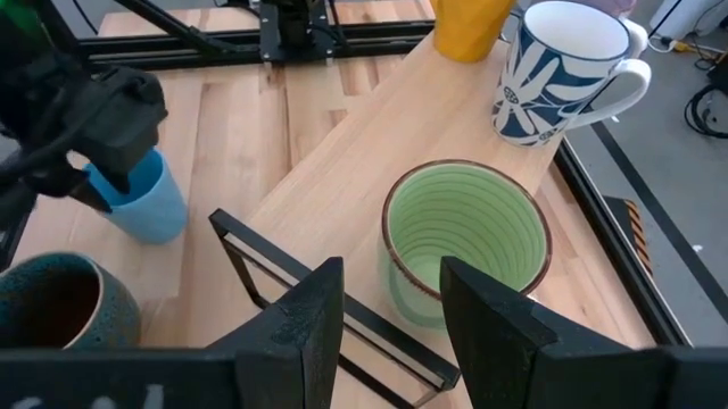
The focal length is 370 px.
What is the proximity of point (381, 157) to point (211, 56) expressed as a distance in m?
0.441

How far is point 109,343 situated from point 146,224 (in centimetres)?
13.5

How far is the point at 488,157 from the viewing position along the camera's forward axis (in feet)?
1.181

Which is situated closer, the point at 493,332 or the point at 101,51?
the point at 493,332

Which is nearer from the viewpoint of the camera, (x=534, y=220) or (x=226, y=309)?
(x=534, y=220)

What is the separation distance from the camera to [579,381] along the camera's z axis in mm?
50

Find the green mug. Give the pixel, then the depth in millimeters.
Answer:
(462, 245), 253 millimeters

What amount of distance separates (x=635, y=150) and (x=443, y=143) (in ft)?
6.401

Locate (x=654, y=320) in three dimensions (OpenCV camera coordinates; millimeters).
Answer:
(337, 131, 418)

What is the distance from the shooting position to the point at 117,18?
0.700 metres

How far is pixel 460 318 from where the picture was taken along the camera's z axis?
0.090 metres

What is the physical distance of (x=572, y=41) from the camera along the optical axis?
0.288m

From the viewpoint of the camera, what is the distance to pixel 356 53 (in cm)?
66.9

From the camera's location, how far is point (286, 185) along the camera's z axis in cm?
32.9

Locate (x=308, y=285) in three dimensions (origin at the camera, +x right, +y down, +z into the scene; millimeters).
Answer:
(-12, 18, 84)

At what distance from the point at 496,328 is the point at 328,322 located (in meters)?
0.033

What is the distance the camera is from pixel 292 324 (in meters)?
0.066

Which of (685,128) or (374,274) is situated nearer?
(374,274)
